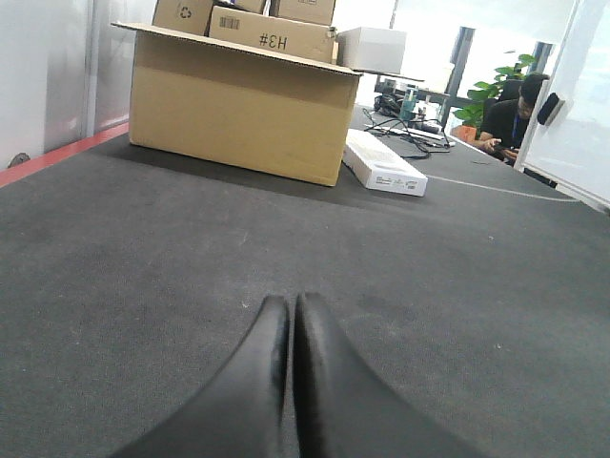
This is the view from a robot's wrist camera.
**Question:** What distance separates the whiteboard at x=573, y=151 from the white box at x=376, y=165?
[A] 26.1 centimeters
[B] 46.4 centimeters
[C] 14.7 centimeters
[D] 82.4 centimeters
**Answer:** [D]

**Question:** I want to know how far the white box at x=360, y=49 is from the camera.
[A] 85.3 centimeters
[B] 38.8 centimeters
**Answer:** [A]

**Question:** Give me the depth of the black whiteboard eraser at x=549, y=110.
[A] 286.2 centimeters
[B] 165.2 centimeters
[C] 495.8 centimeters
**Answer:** [B]

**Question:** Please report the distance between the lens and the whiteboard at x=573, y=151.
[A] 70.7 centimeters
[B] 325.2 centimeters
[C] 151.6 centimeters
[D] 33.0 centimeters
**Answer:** [C]

